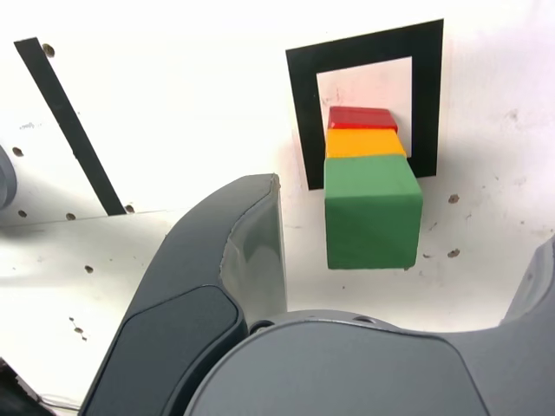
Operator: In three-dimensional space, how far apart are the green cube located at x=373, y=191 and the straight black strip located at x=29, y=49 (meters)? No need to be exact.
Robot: 0.26 meters
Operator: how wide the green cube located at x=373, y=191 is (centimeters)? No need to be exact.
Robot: 4 centimeters
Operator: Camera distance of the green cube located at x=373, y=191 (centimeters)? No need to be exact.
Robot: 14 centimeters
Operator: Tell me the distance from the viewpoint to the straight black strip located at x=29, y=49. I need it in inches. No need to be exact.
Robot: 10 inches
